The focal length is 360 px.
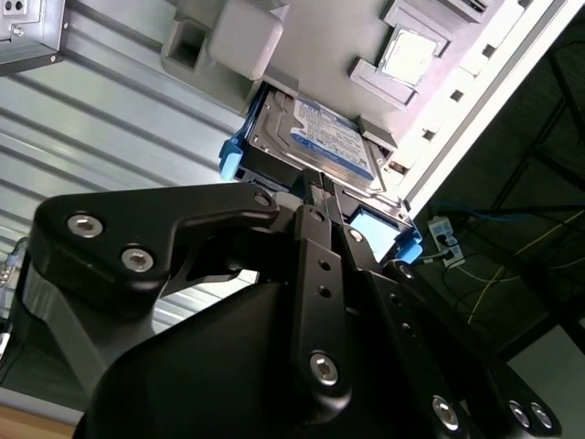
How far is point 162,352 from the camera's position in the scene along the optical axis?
2.42 inches

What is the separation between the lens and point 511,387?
8.6cm

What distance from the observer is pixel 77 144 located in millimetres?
348

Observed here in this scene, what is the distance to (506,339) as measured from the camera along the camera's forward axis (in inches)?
62.97

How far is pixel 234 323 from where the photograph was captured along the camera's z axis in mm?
75

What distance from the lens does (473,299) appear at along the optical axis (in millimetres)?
1468

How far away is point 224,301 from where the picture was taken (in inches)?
3.14

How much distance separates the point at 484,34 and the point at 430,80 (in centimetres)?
5.2

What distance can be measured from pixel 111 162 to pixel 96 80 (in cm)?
7.8

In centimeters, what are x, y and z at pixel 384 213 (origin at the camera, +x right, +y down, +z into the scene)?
(5.0, -0.2, 19.6)

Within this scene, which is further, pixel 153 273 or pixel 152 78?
pixel 152 78

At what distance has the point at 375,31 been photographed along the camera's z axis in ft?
0.921

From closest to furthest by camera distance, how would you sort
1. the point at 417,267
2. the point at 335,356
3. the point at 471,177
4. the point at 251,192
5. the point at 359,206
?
the point at 335,356 < the point at 251,192 < the point at 359,206 < the point at 471,177 < the point at 417,267

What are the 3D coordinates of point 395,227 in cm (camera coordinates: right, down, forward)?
(5.7, 0.5, 19.7)

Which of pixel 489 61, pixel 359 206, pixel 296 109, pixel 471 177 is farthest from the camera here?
pixel 471 177

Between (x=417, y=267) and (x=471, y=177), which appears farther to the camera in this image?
(x=417, y=267)

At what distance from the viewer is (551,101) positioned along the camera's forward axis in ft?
3.455

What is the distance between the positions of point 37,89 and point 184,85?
0.135 meters

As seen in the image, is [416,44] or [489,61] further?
[489,61]

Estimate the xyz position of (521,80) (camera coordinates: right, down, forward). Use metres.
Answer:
(0.195, -0.116, 0.303)

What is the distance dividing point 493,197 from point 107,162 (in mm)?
1224

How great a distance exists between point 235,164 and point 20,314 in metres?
0.112

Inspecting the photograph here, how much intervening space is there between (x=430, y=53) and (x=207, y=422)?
0.297 meters
